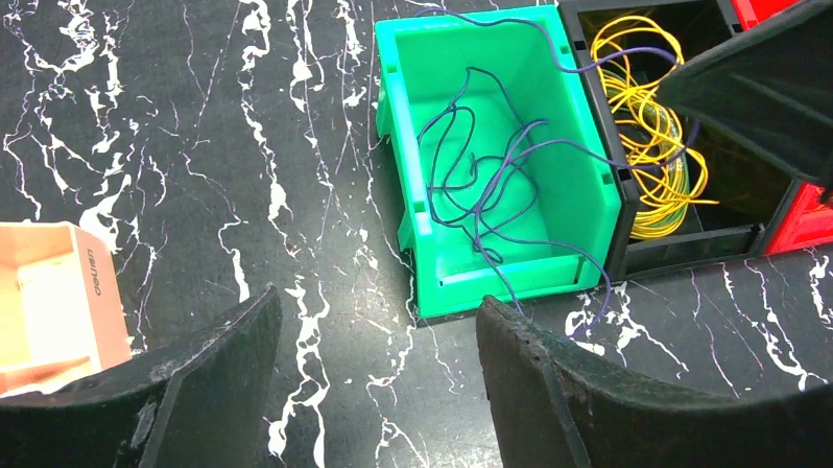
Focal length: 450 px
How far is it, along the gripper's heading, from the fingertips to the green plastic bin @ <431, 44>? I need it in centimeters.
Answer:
20.5 cm
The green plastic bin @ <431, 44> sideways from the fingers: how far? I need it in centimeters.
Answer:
right by 3.4 cm
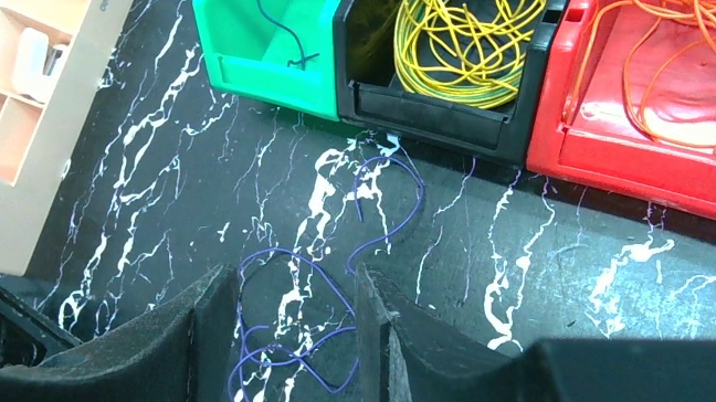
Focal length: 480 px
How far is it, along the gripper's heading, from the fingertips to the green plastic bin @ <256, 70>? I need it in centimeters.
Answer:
21.8 cm
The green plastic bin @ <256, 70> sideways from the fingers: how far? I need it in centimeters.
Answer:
left by 3.3 cm
